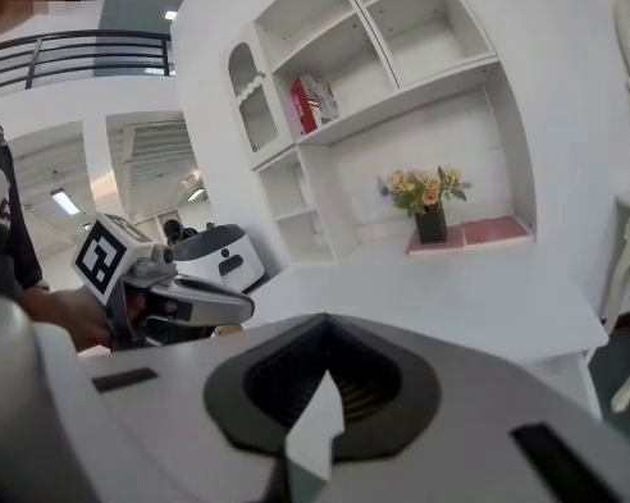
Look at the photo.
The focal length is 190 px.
Identify whichever of the point at [273, 205] and the point at [483, 118] lies farther from the camera.
point at [273, 205]

How far off is the point at [497, 111] from whoever took this picture, in inches? Digits only.
14.5

In terms of distance from the camera, does the point at [393, 119] exceed the point at [496, 150]? Reply YES or NO.
YES

please estimate depth for the point at [316, 104]
Use inches. Digits only.
23.9

distance from camera to the point at [274, 296], in inches? Digits only.
29.2

